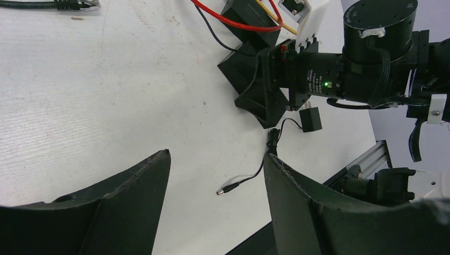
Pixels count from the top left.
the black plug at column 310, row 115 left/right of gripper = right
